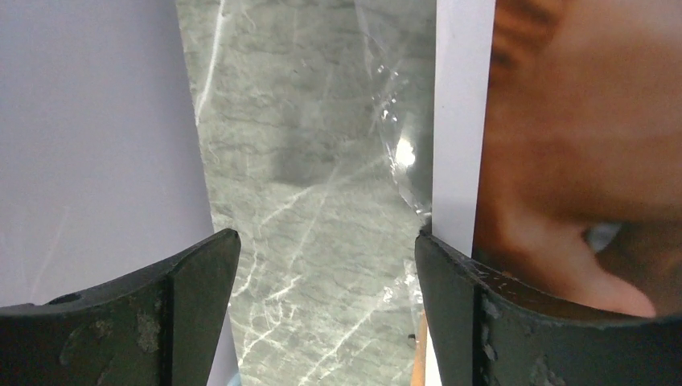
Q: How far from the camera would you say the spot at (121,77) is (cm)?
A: 15.1 cm
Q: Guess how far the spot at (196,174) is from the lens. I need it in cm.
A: 19.5 cm
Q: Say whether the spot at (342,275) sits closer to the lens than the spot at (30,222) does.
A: nope
